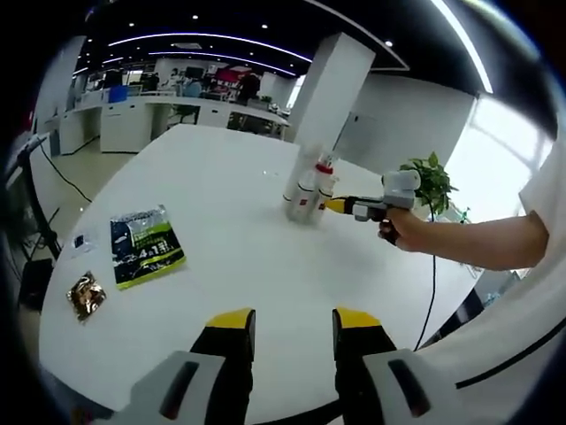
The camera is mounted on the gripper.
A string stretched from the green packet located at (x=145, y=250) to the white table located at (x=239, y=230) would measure 17.2 centimetres.
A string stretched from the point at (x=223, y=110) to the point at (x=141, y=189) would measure 200.7 centimetres.
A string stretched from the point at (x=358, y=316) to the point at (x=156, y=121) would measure 316.6 centimetres.
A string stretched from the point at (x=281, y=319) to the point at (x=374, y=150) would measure 322.5 centimetres.
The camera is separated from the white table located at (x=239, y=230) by 33.4 centimetres.
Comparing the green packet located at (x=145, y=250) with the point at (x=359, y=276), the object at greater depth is the point at (x=359, y=276).
